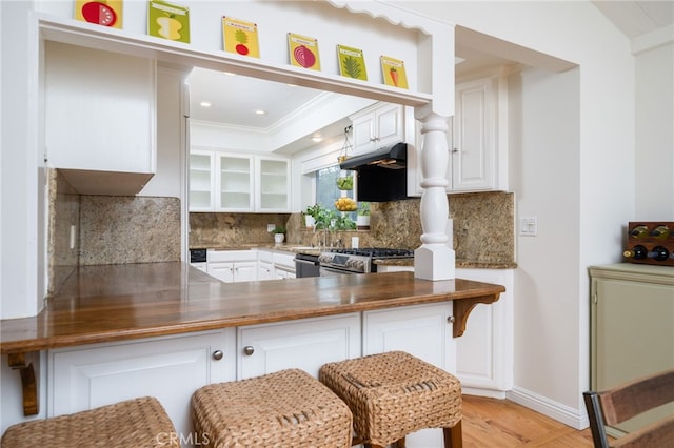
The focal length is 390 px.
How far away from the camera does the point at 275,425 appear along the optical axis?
0.94 metres

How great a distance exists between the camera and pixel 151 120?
1589 mm

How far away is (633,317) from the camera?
216 centimetres

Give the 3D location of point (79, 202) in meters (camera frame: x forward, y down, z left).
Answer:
(2.49, -0.14, 1.64)

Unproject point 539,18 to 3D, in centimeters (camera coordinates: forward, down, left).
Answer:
(209, -110, -109)

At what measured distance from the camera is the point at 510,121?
2.73 meters

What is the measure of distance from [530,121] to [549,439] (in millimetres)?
1939

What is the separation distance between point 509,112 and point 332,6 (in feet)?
5.60

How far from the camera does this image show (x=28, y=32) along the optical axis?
102 centimetres

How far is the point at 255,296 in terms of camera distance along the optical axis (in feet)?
4.38

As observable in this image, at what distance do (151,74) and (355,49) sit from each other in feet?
2.73

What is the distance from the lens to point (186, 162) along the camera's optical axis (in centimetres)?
288

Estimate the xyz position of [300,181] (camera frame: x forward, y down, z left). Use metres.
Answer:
(5.57, -0.61, 0.52)

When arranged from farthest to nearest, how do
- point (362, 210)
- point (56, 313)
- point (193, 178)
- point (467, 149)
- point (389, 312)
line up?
point (193, 178) > point (362, 210) > point (467, 149) > point (389, 312) > point (56, 313)

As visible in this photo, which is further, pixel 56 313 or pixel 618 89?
pixel 618 89

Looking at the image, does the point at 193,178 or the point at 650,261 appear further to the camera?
the point at 193,178

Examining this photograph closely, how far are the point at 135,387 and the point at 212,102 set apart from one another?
367 centimetres

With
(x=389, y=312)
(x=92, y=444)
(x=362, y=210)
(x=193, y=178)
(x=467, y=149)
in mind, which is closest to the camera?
(x=92, y=444)

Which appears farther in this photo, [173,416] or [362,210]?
[362,210]

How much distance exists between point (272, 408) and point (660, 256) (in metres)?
2.38

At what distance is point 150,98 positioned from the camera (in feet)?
5.21

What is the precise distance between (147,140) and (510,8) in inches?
71.6

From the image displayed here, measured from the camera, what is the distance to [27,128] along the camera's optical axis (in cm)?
100
